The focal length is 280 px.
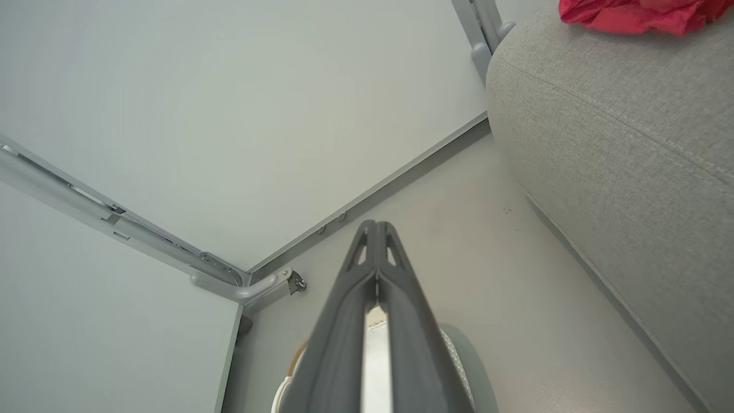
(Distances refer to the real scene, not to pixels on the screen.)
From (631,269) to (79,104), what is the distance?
38.25 inches

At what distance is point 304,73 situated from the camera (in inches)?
24.32

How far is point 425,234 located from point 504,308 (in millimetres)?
253

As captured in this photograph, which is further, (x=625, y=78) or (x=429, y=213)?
(x=429, y=213)

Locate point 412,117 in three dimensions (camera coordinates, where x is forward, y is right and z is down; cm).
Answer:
(70.5, 11.5, -22.2)

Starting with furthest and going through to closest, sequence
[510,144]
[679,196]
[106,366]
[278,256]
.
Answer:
[278,256] → [106,366] → [510,144] → [679,196]

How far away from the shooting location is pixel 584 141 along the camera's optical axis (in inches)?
9.48

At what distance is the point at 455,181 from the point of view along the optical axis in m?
0.737

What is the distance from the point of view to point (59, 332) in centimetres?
50.3

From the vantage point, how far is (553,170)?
11.54 inches

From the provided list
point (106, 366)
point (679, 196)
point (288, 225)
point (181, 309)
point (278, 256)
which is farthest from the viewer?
point (278, 256)

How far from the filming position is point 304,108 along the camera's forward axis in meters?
0.663

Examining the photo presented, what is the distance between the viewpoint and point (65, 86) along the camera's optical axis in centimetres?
56.3

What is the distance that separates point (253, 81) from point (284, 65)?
0.078 metres

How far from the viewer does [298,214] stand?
2.806ft

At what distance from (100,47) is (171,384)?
728 millimetres

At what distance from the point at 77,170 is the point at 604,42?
3.398 feet

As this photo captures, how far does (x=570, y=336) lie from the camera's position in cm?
40.8

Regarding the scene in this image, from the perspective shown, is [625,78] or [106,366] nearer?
[625,78]

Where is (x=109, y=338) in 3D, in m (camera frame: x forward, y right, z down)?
(0.566, -0.536, 0.277)

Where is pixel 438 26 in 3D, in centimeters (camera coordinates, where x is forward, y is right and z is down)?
(58.8, 15.4, -37.9)

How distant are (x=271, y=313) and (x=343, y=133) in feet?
1.997

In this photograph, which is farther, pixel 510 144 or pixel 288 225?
pixel 288 225
